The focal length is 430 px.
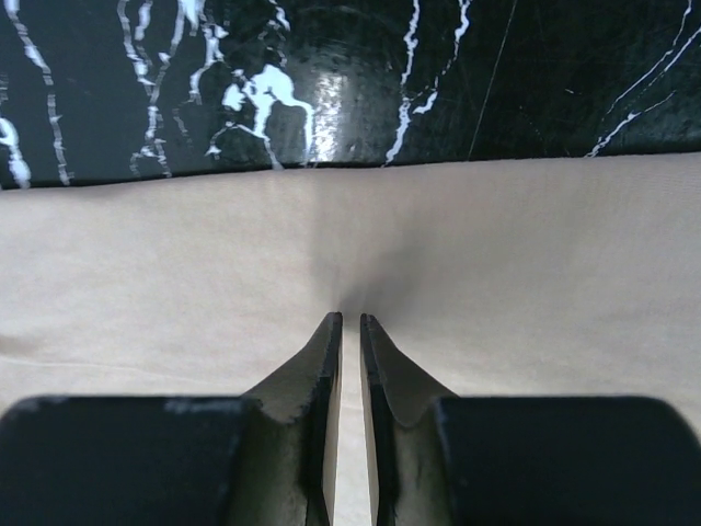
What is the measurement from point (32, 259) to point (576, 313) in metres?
0.223

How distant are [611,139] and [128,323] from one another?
0.201m

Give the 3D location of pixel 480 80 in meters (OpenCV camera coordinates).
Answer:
(0.033, -0.049, 0.112)

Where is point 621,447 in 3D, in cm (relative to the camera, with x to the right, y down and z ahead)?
(2.0, 1.4, 3.2)

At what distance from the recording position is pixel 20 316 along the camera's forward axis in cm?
21.8

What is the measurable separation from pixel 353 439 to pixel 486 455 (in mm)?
171

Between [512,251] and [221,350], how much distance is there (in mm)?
126

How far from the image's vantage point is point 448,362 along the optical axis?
0.499 ft

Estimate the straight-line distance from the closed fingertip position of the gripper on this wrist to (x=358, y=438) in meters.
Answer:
0.069

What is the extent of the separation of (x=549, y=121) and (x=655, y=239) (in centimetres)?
4.4

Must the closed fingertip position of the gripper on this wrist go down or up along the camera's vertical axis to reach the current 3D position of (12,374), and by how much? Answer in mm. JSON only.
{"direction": "down", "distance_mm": 44}

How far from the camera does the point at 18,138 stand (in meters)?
0.168

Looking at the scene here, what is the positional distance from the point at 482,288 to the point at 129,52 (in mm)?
137

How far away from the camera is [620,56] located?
10.2cm

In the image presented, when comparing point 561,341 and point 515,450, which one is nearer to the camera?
point 515,450

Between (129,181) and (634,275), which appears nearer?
(634,275)

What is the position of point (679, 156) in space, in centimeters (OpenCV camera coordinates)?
(8.2, -2.8, 10.7)

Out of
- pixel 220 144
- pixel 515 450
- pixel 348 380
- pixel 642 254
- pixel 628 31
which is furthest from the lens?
pixel 348 380

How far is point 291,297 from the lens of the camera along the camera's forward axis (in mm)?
160

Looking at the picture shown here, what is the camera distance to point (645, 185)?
111 mm

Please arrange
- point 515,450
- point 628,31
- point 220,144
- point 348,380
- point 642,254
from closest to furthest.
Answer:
point 515,450 < point 628,31 < point 642,254 < point 220,144 < point 348,380

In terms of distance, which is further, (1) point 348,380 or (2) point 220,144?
(1) point 348,380

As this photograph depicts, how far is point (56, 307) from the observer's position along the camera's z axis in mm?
206

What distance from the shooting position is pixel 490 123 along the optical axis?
4.59 inches

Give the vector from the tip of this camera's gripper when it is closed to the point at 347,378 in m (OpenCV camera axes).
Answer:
(-0.001, 0.025, 0.022)

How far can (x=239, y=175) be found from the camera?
146mm

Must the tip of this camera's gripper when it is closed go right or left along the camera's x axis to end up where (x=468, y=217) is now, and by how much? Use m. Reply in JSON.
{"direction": "right", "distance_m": 0.036}
